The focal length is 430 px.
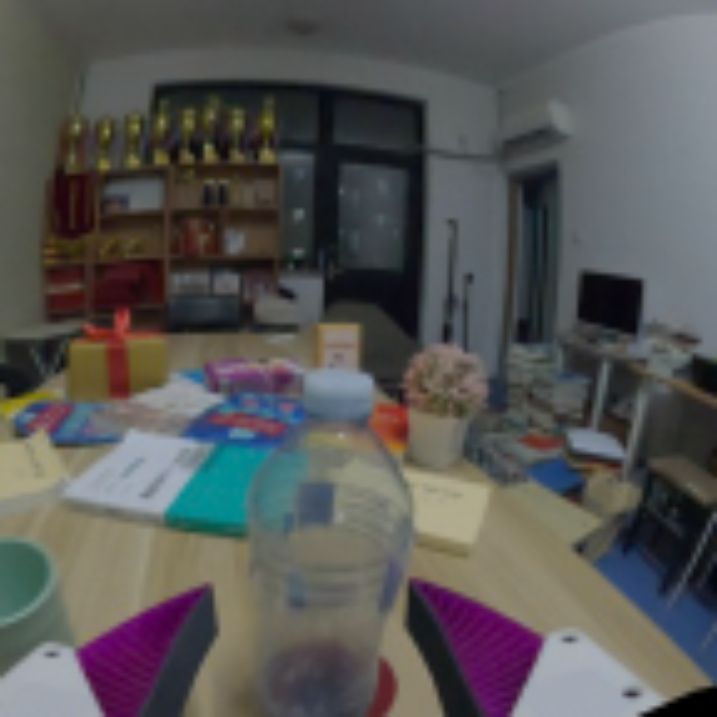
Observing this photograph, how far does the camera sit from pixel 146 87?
2.852 metres

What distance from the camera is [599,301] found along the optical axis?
8.653ft

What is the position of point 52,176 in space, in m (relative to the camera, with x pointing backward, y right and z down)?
(-2.601, -2.351, -1.582)

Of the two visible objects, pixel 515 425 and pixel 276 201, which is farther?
pixel 276 201

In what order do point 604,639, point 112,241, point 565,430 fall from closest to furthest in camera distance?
1. point 604,639
2. point 565,430
3. point 112,241

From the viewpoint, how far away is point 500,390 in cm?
419.1

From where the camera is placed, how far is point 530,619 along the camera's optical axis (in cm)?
29.8

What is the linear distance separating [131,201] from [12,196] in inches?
40.85

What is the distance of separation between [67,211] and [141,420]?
9.933 feet

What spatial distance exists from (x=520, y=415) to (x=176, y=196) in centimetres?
289.5

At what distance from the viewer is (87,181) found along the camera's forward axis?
2.694 m

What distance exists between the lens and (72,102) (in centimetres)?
259.0

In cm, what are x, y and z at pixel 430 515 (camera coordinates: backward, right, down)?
(-44.1, 8.0, 16.5)

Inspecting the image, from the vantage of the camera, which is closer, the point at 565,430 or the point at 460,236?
the point at 565,430

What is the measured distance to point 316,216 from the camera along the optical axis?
3.584 m

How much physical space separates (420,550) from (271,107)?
3617mm

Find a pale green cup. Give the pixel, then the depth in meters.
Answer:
(2, 604), 0.168 meters

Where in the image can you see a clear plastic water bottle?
(326, 590)

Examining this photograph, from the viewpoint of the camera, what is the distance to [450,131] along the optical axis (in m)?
3.734
